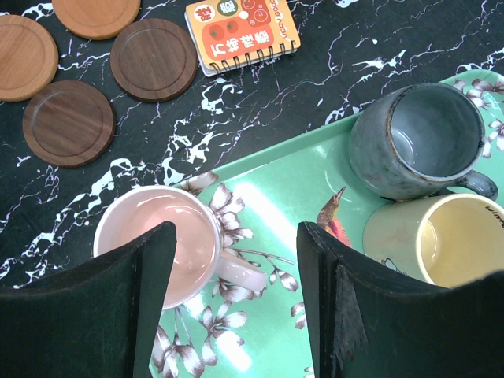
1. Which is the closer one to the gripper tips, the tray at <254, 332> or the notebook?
the tray
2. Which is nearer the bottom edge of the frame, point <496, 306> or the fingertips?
point <496, 306>
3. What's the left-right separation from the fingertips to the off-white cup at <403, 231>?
right by 12.7 cm
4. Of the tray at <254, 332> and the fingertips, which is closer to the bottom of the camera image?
the tray at <254, 332>
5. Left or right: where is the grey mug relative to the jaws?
right
